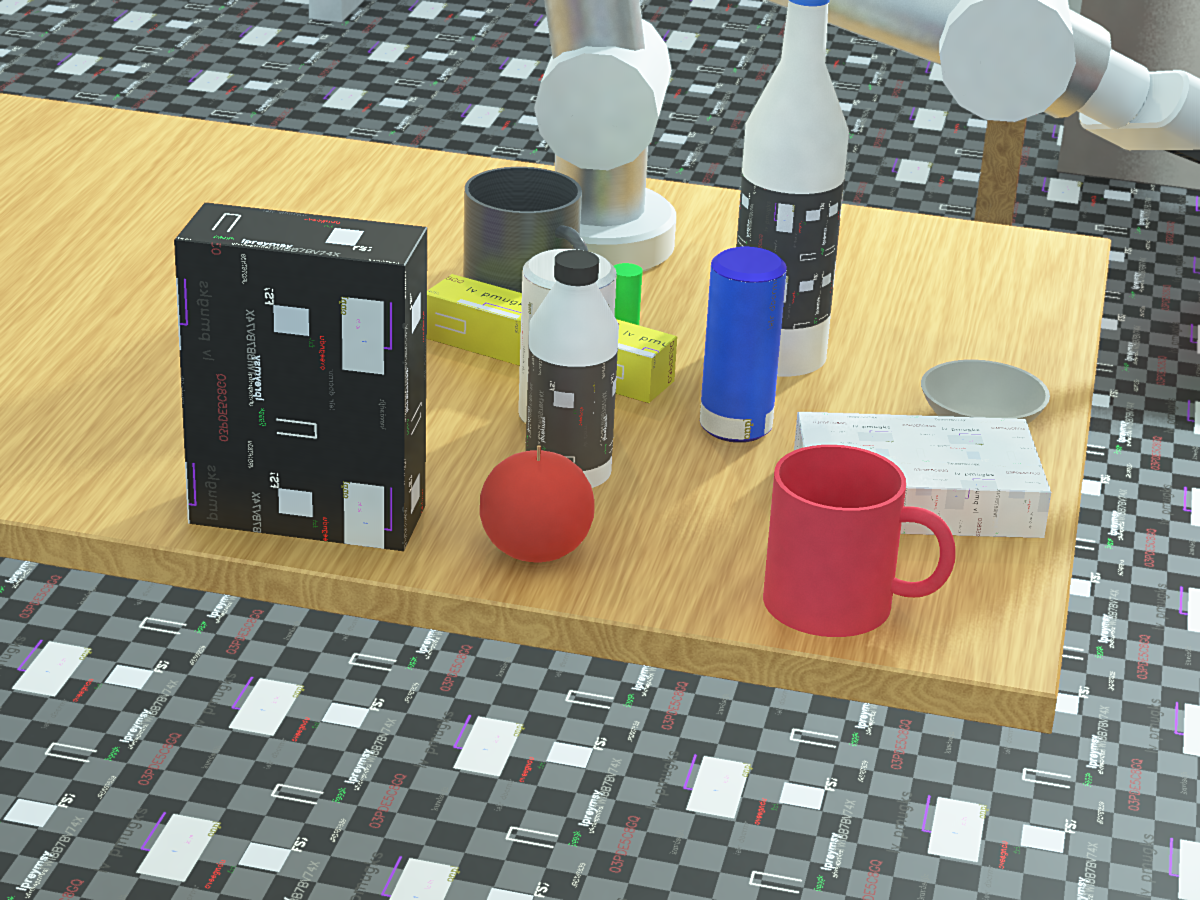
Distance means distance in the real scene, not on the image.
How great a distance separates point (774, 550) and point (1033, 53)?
477 mm

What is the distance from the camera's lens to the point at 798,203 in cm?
173.4

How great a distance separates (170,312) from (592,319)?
424 millimetres

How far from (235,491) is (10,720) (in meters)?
1.048

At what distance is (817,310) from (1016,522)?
0.265 m

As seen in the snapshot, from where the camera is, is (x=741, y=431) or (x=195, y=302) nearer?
(x=195, y=302)

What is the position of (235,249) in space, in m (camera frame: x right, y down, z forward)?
(-0.226, -0.124, 1.475)

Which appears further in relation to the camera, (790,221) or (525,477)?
(790,221)

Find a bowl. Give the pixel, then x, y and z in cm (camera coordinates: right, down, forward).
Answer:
[984,390], at (28.7, -4.4, 177.7)

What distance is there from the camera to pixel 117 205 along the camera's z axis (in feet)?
6.655

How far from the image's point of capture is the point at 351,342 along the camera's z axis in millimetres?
1493

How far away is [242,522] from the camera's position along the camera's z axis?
157.3cm

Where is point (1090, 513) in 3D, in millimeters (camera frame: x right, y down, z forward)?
(614, 79, 2976)

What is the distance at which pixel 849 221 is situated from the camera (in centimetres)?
206.5

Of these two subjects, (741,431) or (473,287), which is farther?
(473,287)

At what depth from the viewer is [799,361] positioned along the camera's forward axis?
1801 mm

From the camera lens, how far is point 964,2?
5.730ft

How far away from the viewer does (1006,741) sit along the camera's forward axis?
2.547 metres
